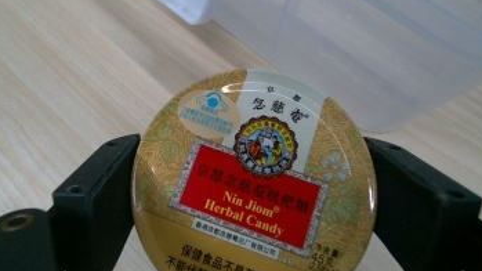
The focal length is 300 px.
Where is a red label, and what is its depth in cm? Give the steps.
Position in the image: (268, 205)
Edges: (190, 174), (312, 217)
Size in the image = √((312 − 190)² + (217 − 174)²) = 129 px
Actual size ≈ 3.1 cm
Depth = focal length × actual size / size in the image = 300 × 3.1 / 129 = 7.2 cm
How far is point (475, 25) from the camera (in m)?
0.22
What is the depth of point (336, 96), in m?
0.20
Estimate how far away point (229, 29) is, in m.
0.22
